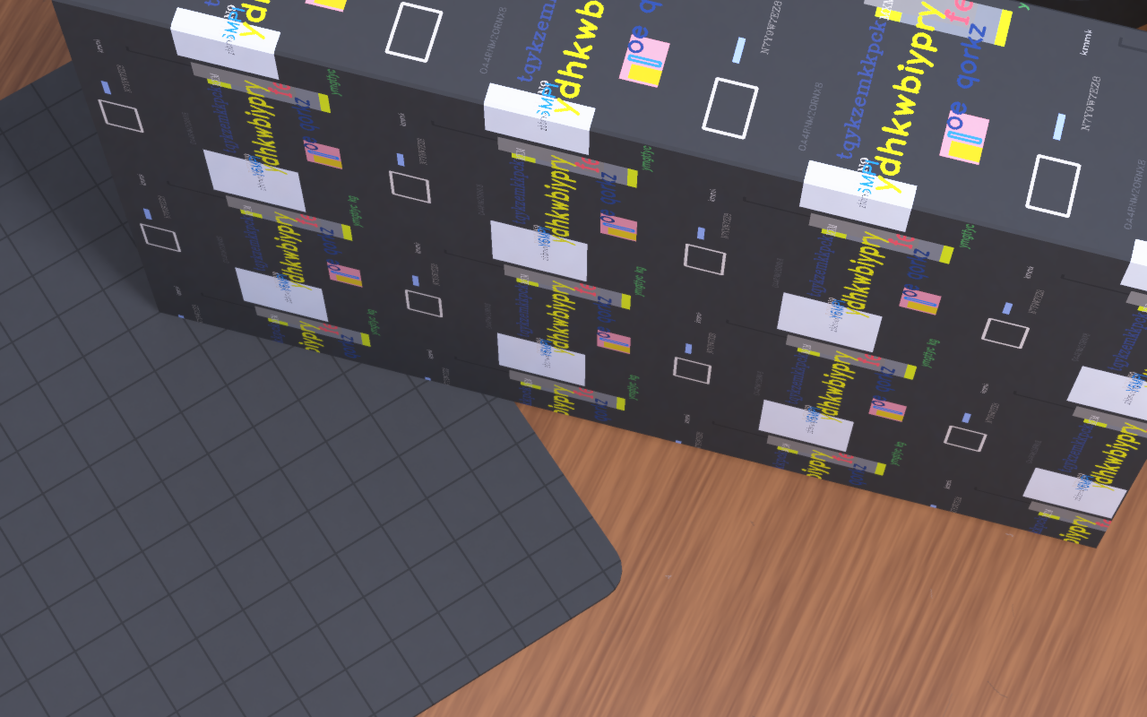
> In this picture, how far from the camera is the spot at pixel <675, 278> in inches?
It's about 29.3 inches away.
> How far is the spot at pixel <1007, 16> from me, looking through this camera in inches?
Around 27.0 inches.
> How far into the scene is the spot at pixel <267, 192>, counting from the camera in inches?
About 30.0 inches from the camera.
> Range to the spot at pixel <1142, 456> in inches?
30.3 inches.
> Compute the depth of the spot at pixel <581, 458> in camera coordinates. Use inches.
Maybe 33.7 inches.
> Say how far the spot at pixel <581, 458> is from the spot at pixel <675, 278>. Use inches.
I'd say 5.0 inches.
